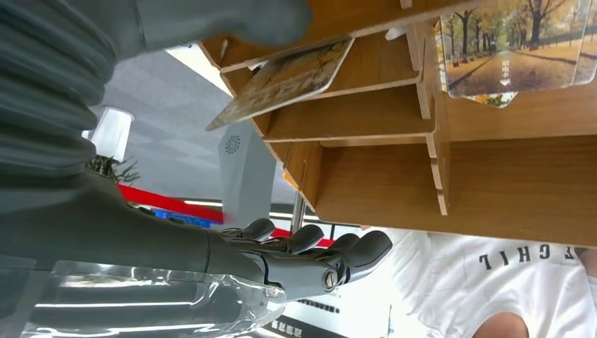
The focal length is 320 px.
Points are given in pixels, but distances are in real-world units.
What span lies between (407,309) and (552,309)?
0.976ft

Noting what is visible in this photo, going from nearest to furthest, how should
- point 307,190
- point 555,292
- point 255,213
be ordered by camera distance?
point 307,190
point 555,292
point 255,213

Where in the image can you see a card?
(286,79)

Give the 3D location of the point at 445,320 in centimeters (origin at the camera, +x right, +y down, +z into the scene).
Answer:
(32.5, 33.9, 69.4)

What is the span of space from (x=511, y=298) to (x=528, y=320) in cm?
5.8

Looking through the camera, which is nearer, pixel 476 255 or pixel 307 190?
pixel 307 190

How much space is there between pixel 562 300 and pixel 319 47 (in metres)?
0.838

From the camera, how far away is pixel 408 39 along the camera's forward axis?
0.114m

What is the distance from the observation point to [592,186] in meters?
0.161

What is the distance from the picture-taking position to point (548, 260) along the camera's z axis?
67.7cm

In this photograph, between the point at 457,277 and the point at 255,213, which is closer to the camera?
the point at 457,277

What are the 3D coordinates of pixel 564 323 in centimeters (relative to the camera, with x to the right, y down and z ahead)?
(56.4, 33.1, 66.2)

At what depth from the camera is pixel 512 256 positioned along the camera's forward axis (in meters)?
0.682

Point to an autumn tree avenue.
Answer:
(517, 45)

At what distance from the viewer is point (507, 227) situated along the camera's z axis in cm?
17.5

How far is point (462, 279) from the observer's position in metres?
0.691

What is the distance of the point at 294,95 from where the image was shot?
0.102 meters

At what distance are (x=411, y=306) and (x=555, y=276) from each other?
31.0cm

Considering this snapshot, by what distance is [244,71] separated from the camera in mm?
170
